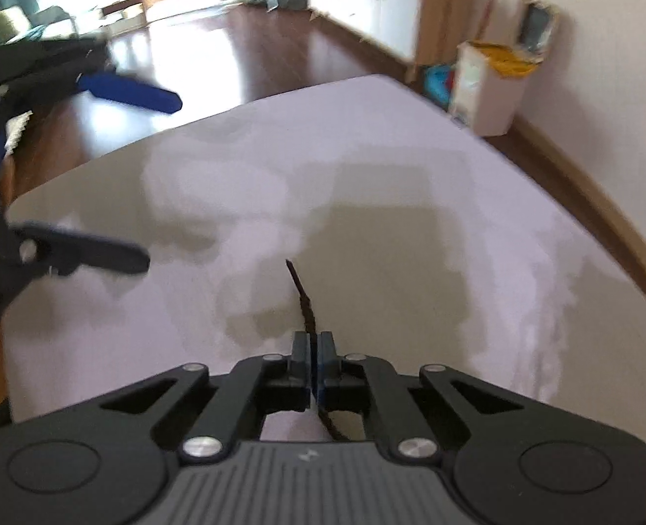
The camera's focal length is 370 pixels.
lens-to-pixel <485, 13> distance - 49.7 in
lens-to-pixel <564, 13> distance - 37.2 in
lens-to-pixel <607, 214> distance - 45.7 in
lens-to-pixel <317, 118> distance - 11.6 in
